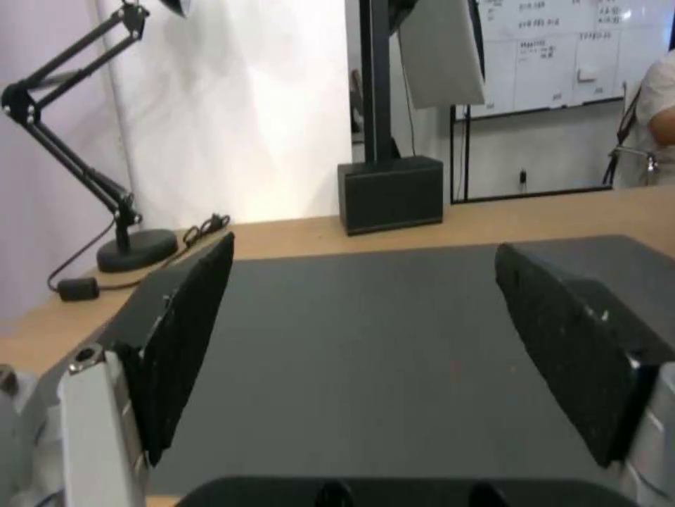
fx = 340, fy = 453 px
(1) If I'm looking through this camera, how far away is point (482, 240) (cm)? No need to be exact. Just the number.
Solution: 61
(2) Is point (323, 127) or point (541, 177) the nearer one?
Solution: point (323, 127)
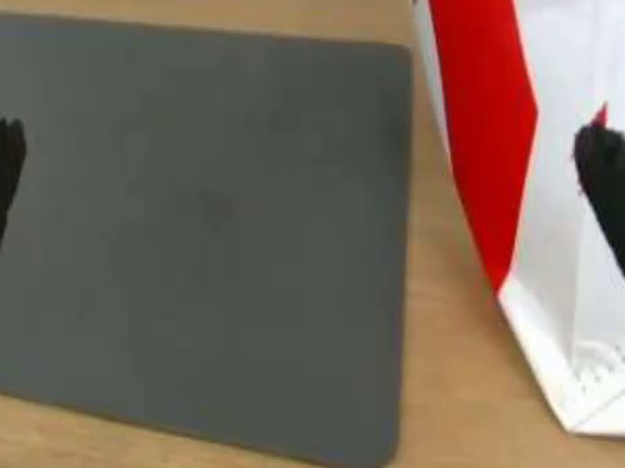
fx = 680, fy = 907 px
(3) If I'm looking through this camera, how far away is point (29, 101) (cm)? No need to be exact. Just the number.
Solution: 40
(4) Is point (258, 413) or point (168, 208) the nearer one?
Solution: point (258, 413)
